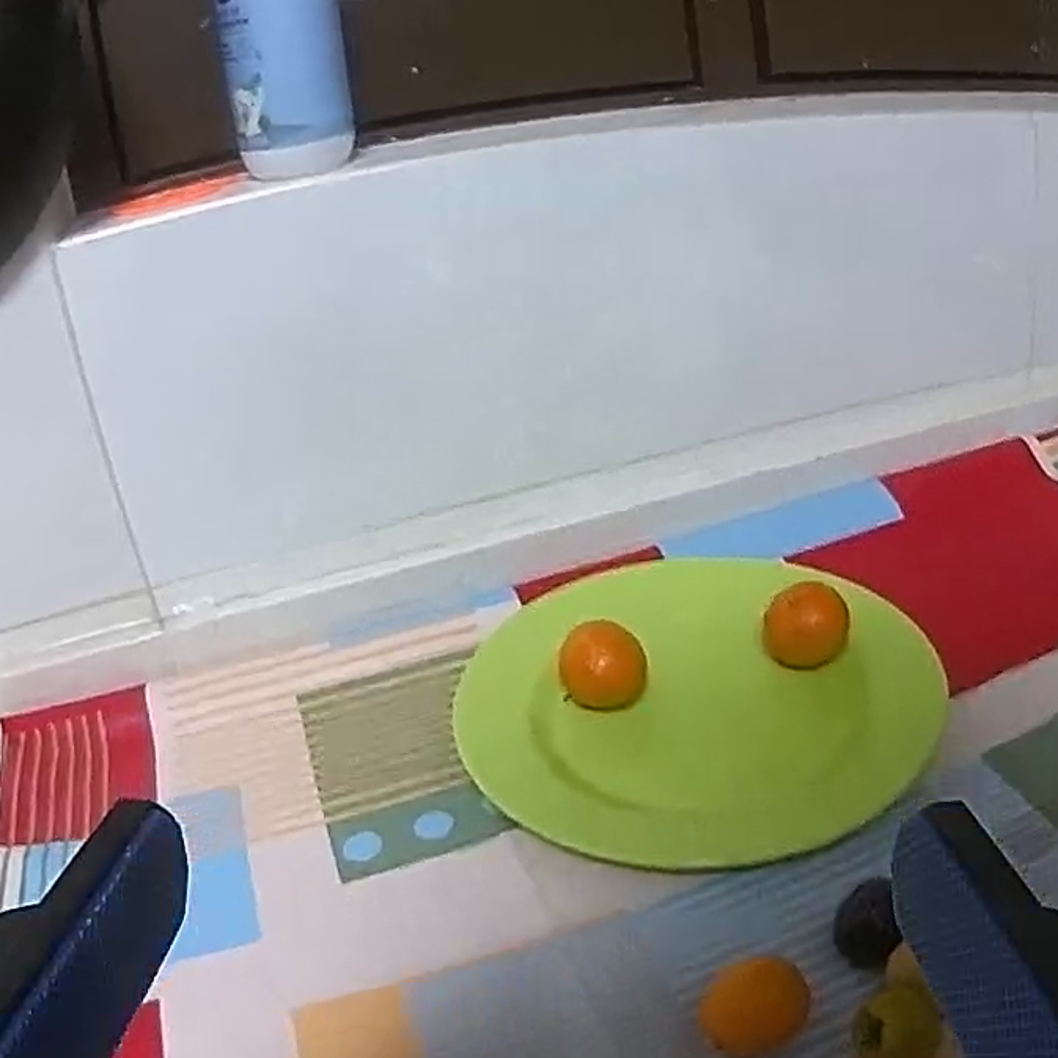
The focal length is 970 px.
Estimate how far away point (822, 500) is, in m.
0.57
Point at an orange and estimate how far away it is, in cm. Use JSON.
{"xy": [807, 618], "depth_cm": 43.2}
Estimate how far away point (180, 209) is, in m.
0.41
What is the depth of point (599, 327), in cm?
50.3
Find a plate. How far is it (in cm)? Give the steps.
Position in the image: (738, 760)
Opposite edges: (453, 714), (945, 714)
Size in the image = 945 - 453 = 492 px
Real size ≈ 21.5 cm
Depth = focal length · real size / size in the image = 970 · 21.5 / 492 = 42.4 cm
